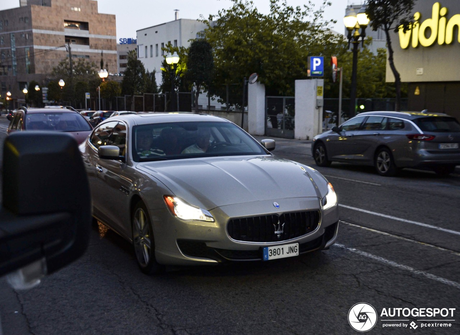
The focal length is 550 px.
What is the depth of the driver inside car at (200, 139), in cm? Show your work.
Opposite edges: (207, 127), (188, 153)
True span: about 38.2 cm
Span in pixels = sqrt((207 - 188)^2 + (153 - 127)^2) = 32 px
Distance from the camera = focal length * true span / span in pixels = 550 * 38.2 / 32 = 656.6 cm
